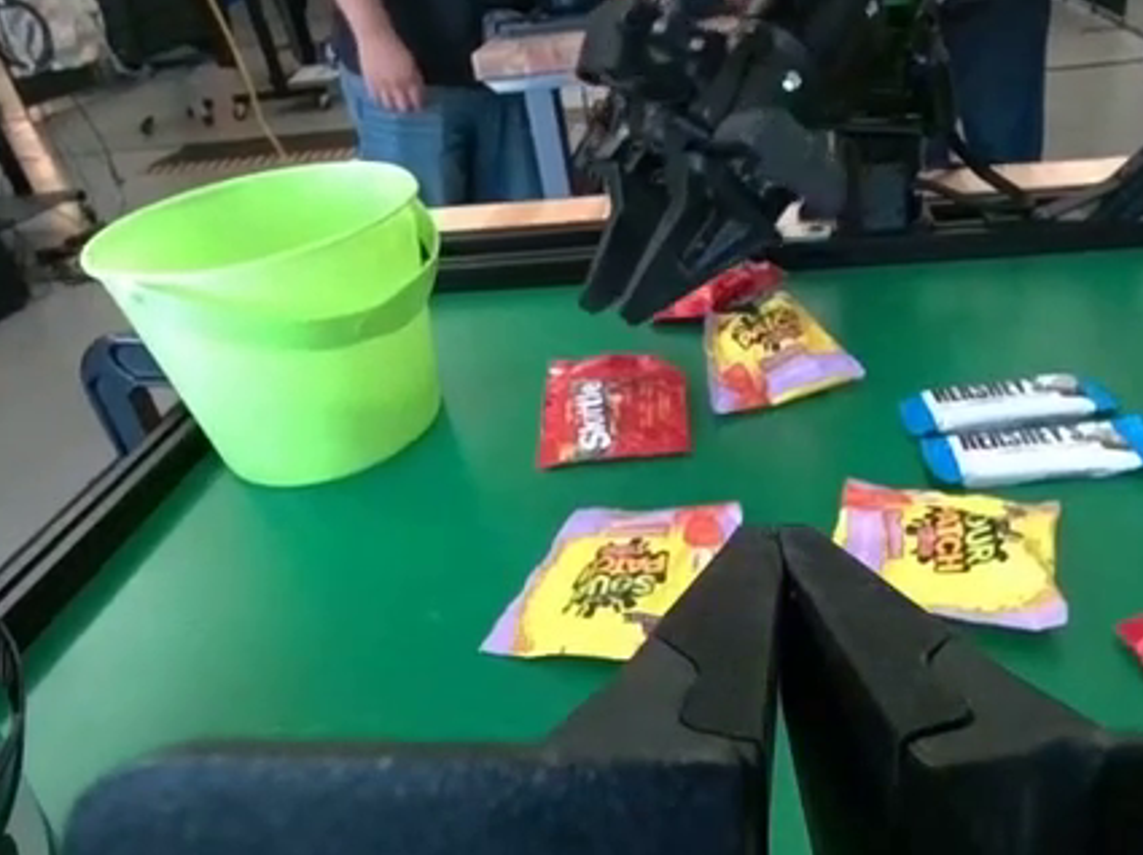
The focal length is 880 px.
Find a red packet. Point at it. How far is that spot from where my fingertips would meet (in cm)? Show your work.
Where the fingertips would meet: at (783, 568), depth ≈ 11.0 cm
Red packet: at (617, 418), depth ≈ 41.7 cm
Ahead = object depth - fingertip depth = 41.7 - 11.0 = 30.7 cm
Right of the fingertips ≈ -5.1 cm
Down from the fingertips ≈ -1.8 cm
Distance = sqrt(ahead^2 + right^2 + down^2) = sqrt(30.7^2 + (-5.1)^2 + (-1.8)^2) = 31.2 cm
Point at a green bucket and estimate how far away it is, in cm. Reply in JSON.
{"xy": [262, 272], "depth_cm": 34.1}
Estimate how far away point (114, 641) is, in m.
0.334
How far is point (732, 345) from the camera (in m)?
0.445
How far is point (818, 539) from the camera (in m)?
0.101
